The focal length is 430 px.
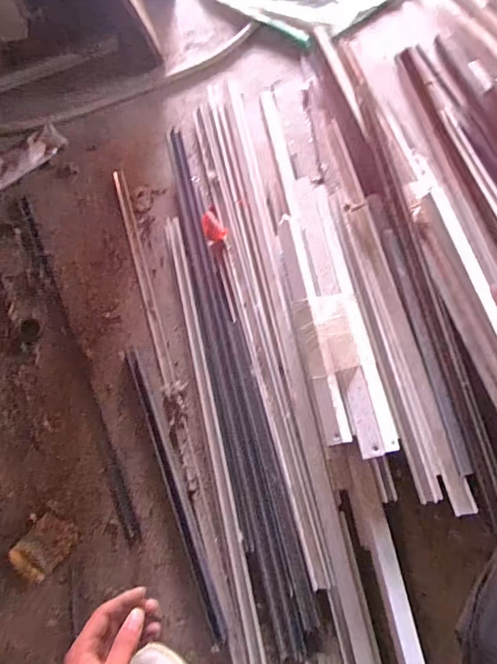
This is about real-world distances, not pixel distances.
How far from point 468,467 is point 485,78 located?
0.875m

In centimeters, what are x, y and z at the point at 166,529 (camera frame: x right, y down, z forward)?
(-13.3, 32.1, 70.3)

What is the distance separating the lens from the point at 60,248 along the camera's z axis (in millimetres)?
871

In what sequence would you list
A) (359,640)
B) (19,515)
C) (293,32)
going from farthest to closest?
(293,32) > (19,515) > (359,640)

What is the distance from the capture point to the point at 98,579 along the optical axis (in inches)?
26.45

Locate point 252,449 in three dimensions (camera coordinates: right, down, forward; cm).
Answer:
(0.6, 18.9, 69.6)

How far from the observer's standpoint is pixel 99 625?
1.529ft

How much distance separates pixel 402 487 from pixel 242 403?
0.977 feet

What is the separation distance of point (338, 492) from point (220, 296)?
1.265ft

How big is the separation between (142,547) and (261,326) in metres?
0.408

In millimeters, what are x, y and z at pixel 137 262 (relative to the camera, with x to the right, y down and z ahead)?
(-218, -136, 851)

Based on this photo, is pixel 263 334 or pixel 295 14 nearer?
pixel 263 334

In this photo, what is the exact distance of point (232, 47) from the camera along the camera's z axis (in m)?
1.094

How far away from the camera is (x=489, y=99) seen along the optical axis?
3.139ft

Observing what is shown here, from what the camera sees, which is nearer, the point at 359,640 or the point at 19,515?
the point at 359,640

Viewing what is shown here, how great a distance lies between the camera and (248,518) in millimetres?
669

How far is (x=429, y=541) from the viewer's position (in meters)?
0.682

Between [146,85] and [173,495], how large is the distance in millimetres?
912

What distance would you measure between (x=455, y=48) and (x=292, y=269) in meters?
0.784

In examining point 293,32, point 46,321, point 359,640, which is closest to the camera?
point 359,640

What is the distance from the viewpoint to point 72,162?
0.931 meters

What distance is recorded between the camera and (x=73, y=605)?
660mm
